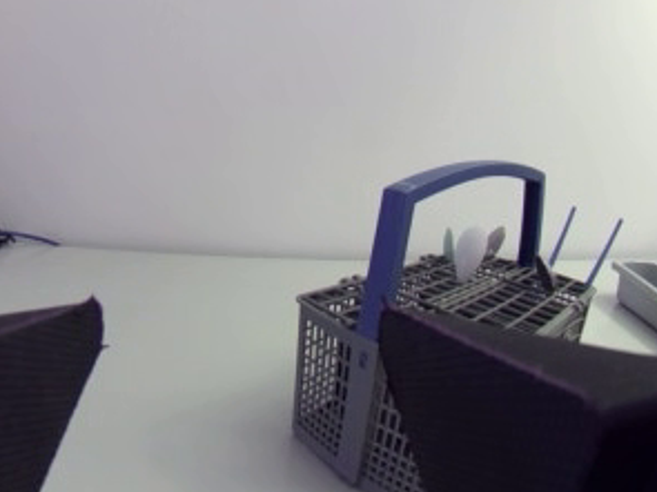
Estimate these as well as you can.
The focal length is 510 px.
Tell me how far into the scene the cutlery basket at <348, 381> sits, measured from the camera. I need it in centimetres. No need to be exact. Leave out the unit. 31
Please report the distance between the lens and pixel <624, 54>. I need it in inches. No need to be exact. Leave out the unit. 32
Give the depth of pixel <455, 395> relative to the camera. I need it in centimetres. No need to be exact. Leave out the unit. 7
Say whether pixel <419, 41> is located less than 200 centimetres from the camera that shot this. Yes.
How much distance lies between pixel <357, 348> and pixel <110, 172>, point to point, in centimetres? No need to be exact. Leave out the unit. 59
